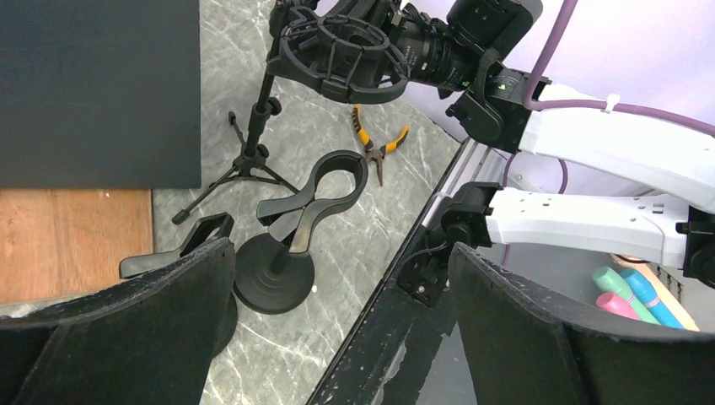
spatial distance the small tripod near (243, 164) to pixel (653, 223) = 0.472 m
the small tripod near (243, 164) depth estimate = 0.490 m
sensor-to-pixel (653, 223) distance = 0.357 m
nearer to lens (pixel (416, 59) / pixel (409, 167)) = pixel (416, 59)
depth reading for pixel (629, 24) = 0.502 m
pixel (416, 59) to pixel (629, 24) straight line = 0.376 m
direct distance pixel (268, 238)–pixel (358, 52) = 0.316 m
